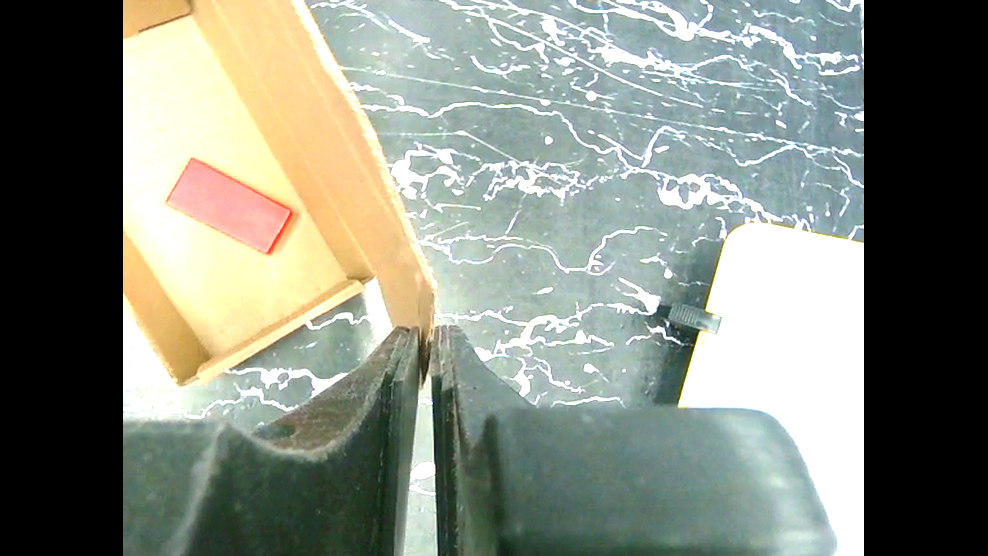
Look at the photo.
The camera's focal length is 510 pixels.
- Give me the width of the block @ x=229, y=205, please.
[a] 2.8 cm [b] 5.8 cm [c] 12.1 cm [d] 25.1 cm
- [a] 2.8 cm
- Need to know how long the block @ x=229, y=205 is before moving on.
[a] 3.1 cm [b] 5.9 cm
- [b] 5.9 cm
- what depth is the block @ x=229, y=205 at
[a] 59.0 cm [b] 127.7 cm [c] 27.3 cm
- [c] 27.3 cm
